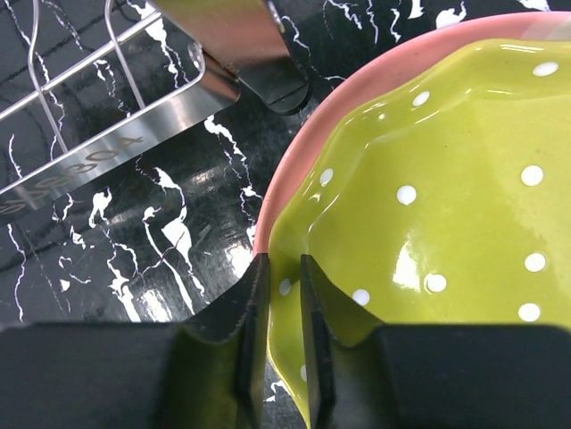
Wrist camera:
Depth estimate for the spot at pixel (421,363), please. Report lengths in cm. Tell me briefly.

3.2 centimetres from the camera.

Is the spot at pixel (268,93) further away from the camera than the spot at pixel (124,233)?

No

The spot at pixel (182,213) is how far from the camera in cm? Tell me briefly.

Estimated at 18.1 centimetres.

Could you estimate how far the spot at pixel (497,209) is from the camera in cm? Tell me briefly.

14.2 centimetres.

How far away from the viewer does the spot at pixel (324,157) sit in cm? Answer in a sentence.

The depth is 14.7 centimetres.

